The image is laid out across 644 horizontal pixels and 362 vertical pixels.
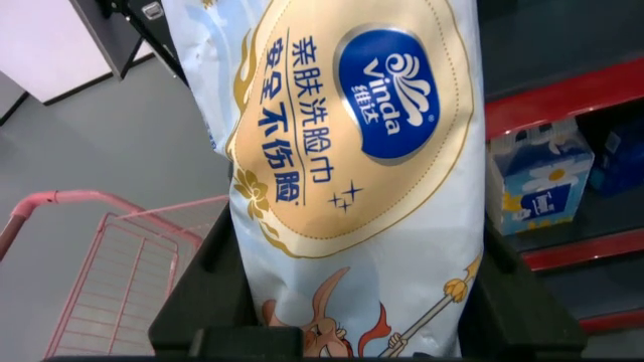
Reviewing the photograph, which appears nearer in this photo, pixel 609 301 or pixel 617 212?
pixel 617 212

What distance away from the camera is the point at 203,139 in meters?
2.118

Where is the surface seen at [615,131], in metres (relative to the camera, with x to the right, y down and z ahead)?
(0.493, -0.101, 0.557)

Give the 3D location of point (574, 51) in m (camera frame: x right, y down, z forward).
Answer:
(0.263, -0.145, 0.345)

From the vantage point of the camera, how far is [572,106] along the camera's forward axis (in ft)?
1.115

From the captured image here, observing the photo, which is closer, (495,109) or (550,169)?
(495,109)

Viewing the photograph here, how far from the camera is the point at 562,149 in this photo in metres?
0.514

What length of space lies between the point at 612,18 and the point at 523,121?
0.145 meters

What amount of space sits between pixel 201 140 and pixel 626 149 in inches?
79.57

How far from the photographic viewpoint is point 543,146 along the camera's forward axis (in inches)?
20.71

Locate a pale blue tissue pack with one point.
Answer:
(352, 131)

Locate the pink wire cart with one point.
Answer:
(121,262)

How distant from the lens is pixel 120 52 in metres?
0.811

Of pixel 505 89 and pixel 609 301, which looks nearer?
pixel 505 89

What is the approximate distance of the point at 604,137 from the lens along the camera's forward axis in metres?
0.583

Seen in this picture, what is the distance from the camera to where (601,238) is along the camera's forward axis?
61.0 centimetres

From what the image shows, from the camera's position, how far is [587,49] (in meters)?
0.341

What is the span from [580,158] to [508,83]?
10.11 inches

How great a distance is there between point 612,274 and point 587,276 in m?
0.056
